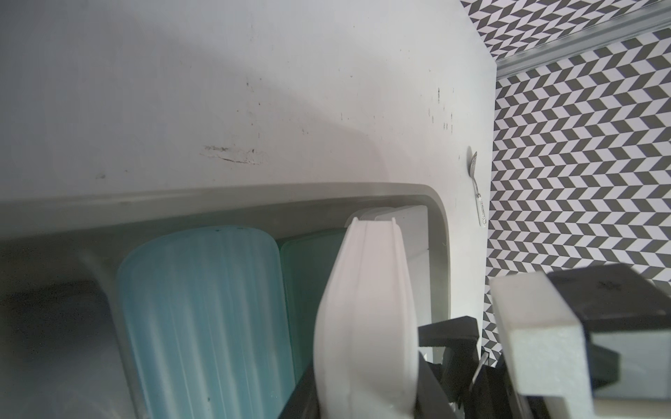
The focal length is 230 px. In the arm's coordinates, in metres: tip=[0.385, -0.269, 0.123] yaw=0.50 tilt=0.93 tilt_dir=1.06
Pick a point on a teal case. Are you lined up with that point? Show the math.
Teal case: pixel (203, 308)
Where the gripper would land if lowered vertically: (257, 303)
Gap right in the image ≈ -0.030 m
Gap up in the image ≈ 0.006 m (measured parallel to the ground, though from here the point appears below the landing spot)
Image right, in the arm's axes = (cos(yaw), sin(yaw)) = (cos(0.50), sin(0.50)) = (0.878, 0.479)
Image up, in the arm's axes = (-sin(yaw), cos(yaw)) = (-0.479, 0.878)
Move = gap right × image right + gap up × image up = -0.030 × (0.878, 0.479) + 0.006 × (-0.479, 0.878) = (-0.029, -0.009) m
Target = tip + move = (0.385, -0.269) + (-0.029, -0.009) = (0.356, -0.278) m
Length of the move = √((-0.029)² + (-0.009)²) = 0.030 m
Lined up (within 0.02 m)? 0.030 ≥ 0.02, so no
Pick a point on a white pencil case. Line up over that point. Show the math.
White pencil case: pixel (362, 308)
Where the gripper would land if lowered vertically: (257, 303)
Gap right in the image ≈ -0.013 m (measured parallel to the ground, though from here the point appears right of the landing spot)
Gap up in the image ≈ 0.024 m (measured parallel to the ground, though from here the point appears below the landing spot)
Image right, in the arm's axes = (cos(yaw), sin(yaw)) = (cos(0.50), sin(0.50)) = (0.878, 0.479)
Image up, in the arm's axes = (-sin(yaw), cos(yaw)) = (-0.479, 0.878)
Move = gap right × image right + gap up × image up = -0.013 × (0.878, 0.479) + 0.024 × (-0.479, 0.878) = (-0.023, 0.015) m
Target = tip + move = (0.385, -0.269) + (-0.023, 0.015) = (0.362, -0.254) m
Length of the move = √((-0.023)² + 0.015²) = 0.027 m
Lined up before the move (within 0.02 m)? 0.027 ≥ 0.02, so no
